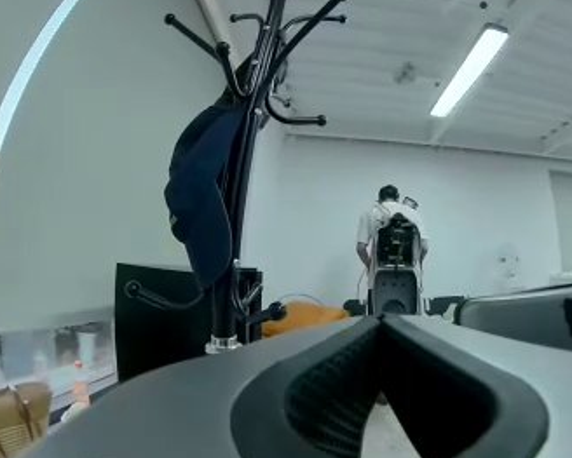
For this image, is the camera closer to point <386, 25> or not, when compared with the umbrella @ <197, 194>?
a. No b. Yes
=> a
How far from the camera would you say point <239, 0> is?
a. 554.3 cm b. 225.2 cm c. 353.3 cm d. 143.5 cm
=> d
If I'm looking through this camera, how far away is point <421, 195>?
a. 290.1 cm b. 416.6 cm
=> a
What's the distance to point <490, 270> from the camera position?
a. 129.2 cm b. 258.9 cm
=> b
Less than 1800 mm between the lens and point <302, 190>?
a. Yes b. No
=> b
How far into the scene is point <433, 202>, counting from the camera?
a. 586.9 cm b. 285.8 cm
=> b
